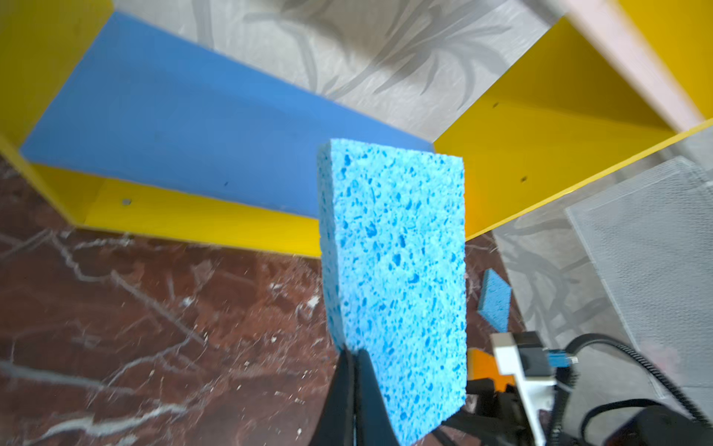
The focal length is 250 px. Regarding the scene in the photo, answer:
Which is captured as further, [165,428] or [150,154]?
[165,428]

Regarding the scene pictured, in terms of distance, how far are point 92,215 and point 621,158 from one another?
59.4 centimetres

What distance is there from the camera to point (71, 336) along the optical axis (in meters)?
0.27

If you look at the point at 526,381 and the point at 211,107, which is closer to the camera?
the point at 526,381

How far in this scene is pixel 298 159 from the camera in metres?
0.33

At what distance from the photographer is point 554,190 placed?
11.46 inches

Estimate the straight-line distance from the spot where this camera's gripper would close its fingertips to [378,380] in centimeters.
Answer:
1.0

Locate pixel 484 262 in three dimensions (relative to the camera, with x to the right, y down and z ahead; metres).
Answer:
(0.341, 0.099, 0.660)

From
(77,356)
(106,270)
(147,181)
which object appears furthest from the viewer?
(106,270)

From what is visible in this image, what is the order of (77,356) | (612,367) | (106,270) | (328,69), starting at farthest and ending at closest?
(612,367) → (328,69) → (106,270) → (77,356)

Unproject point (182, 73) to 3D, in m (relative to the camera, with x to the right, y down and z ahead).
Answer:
(-0.207, -0.166, 0.299)

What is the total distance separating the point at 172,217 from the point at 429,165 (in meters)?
0.38

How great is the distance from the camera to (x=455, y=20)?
466 mm

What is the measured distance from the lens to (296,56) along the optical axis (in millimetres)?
479

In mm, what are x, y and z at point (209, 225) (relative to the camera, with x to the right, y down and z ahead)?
(-216, 5, 371)

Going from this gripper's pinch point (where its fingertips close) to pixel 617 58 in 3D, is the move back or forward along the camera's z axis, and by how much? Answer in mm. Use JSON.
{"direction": "forward", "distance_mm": 59}

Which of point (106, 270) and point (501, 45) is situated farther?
point (501, 45)

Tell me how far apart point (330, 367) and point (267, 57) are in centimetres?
52.1

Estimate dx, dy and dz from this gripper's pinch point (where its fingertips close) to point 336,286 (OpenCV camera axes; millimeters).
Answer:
(-6, -30, -8)

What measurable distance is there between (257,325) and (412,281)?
1.075 feet

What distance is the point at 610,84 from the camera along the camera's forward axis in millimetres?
259

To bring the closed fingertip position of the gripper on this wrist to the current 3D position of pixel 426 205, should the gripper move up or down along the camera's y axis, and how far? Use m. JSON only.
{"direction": "up", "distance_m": 0.057}

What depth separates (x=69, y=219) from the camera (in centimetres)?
29.6

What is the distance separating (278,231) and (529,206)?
364mm

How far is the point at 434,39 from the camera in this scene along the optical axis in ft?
1.61

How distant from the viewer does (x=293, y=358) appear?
36.4 cm

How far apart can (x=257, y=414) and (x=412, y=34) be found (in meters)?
0.63
